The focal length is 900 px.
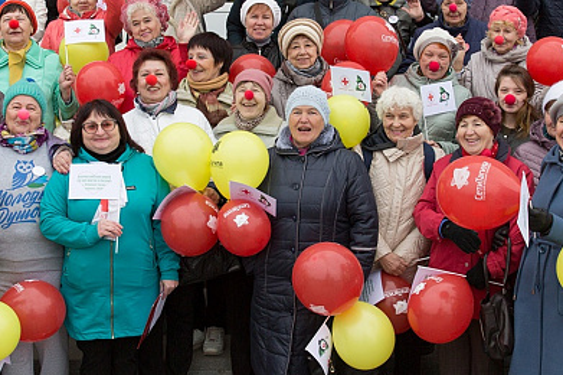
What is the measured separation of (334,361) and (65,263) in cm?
150

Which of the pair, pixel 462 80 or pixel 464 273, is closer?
pixel 464 273

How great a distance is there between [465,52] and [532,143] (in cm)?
137

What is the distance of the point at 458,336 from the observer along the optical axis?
473 centimetres

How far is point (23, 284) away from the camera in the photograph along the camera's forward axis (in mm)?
4571

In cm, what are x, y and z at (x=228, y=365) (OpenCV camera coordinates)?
(-32, 108, 556)

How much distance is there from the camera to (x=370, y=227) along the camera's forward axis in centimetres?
463

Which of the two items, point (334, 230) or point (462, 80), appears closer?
point (334, 230)

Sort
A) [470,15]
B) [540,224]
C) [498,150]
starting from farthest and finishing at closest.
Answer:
1. [470,15]
2. [498,150]
3. [540,224]

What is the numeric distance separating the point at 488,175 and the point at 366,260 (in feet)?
3.03

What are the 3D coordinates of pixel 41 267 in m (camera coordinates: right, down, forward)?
(-1.25, 0.41, 4.72)

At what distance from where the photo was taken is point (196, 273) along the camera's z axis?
15.7 feet

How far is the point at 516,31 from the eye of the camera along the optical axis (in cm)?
529

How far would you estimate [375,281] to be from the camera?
473 centimetres

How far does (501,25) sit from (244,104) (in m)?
1.62

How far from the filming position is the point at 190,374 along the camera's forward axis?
18.1 feet

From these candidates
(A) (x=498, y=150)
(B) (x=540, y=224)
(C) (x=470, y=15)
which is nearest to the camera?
(B) (x=540, y=224)

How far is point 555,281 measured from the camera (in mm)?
4237

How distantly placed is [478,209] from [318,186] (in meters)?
0.89

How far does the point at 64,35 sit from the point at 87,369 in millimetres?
2040

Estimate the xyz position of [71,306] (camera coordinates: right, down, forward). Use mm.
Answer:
(-1081, 609, 4695)

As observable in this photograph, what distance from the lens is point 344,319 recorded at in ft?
14.6
